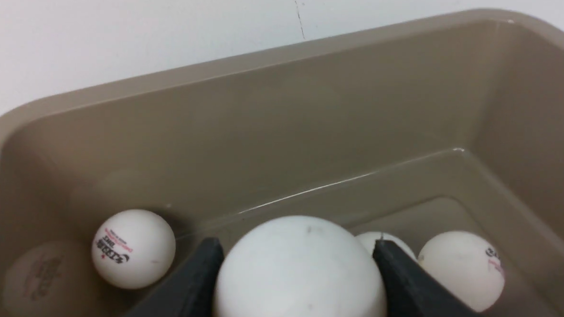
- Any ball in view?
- yes
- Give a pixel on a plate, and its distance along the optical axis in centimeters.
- I'd need a view that shows the plate, and this one doesn't.
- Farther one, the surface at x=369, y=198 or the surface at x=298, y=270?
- the surface at x=369, y=198
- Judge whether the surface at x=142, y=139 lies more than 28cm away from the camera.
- no
